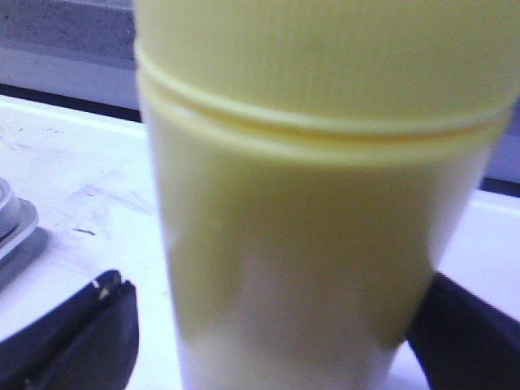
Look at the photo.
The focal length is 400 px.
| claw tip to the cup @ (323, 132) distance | 0.060 metres |
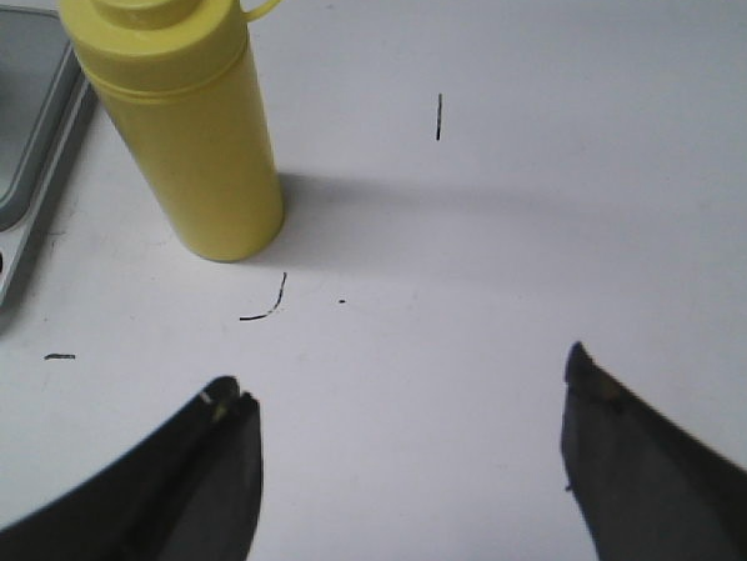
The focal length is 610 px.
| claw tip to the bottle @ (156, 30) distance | 0.165 metres |
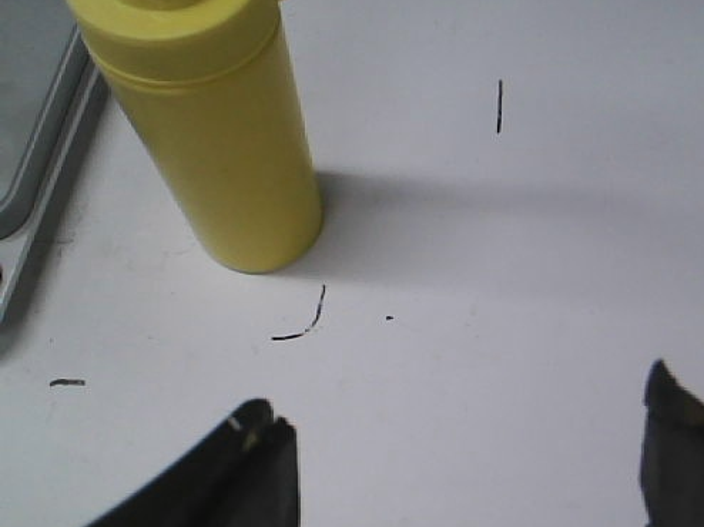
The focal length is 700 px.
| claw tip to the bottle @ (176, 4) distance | 0.165 metres |
